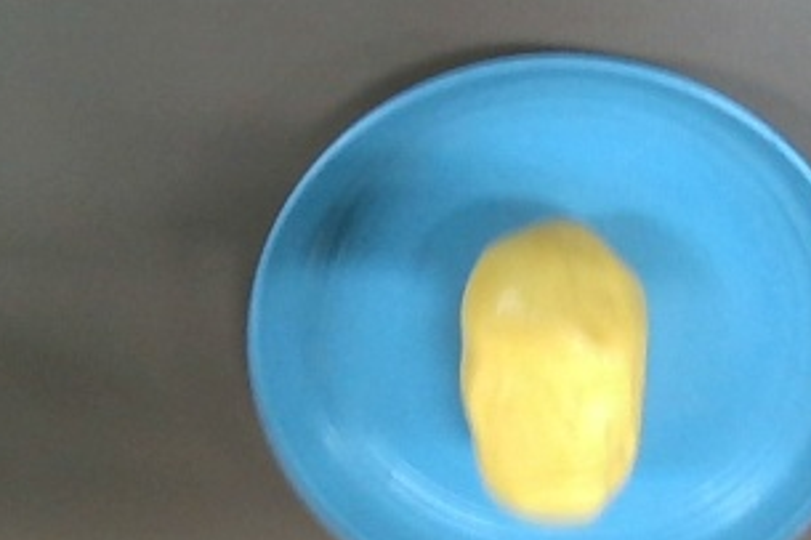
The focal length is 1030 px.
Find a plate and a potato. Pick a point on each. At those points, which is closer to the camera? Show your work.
Plate: pixel (751, 328), depth ≈ 33.2 cm
Potato: pixel (557, 365), depth ≈ 28.8 cm
Compare the depths: 28.8 < 33.2
Closer: potato
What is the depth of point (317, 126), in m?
0.32
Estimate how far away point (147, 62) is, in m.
0.32
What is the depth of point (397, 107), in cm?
29.7
